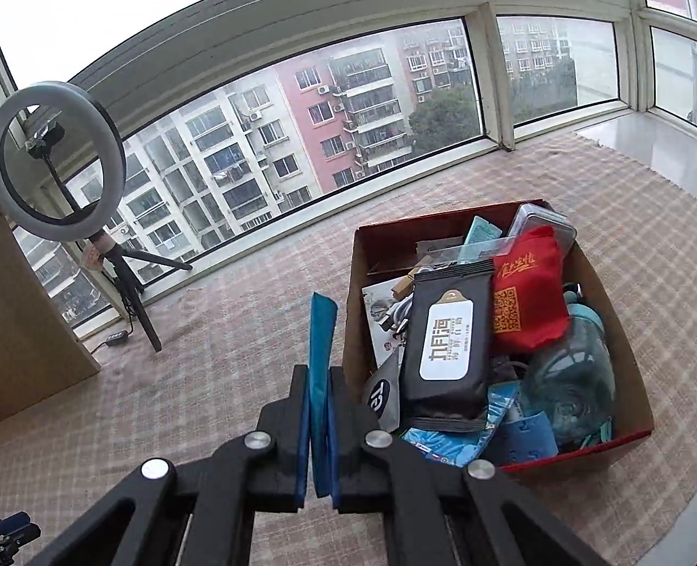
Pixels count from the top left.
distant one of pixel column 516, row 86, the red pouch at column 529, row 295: Pixel column 516, row 86.
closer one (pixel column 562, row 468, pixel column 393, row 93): Pixel column 562, row 468.
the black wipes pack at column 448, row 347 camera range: 9.8 inches.
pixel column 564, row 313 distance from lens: 8.8 inches.
